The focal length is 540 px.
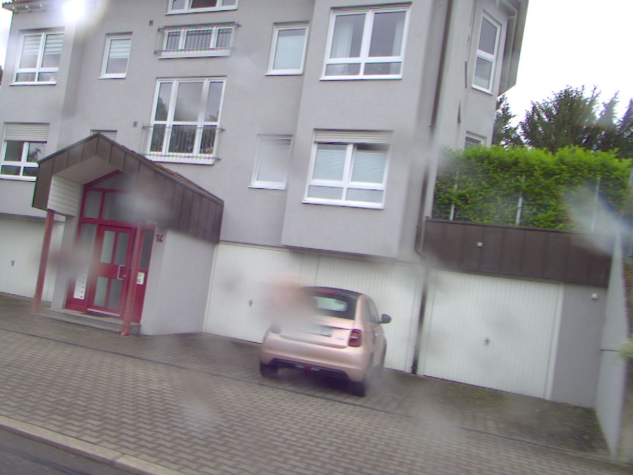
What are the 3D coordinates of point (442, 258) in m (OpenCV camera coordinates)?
(2.62, 0.46, 12.01)

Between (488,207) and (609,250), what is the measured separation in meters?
2.42

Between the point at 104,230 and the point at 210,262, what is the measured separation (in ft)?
9.09

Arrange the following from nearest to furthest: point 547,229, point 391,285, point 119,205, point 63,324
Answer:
point 63,324
point 547,229
point 391,285
point 119,205

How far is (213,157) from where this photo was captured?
14.0 metres

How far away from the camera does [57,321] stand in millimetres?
10861

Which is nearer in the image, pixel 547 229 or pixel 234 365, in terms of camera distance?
pixel 234 365

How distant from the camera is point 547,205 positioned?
1229cm

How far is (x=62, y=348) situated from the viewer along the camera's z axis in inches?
323

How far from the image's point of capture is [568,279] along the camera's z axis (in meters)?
11.4

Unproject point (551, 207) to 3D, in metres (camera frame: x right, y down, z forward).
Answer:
(4.88, -0.57, 12.34)

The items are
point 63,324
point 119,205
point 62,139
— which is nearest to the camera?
point 63,324

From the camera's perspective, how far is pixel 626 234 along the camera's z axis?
9.83 metres

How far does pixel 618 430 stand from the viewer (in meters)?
6.75

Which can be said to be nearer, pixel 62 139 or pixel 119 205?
pixel 119 205

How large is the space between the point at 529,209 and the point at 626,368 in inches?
236

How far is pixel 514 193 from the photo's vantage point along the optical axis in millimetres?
12470

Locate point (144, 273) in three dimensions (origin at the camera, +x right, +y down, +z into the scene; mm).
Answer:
(-3839, 754, 11529)

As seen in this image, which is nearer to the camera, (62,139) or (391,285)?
(391,285)

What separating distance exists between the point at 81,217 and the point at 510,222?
970cm

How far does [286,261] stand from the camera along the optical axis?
13.1 m

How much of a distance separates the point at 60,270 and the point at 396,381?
26.2 ft

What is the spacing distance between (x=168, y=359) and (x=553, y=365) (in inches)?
300
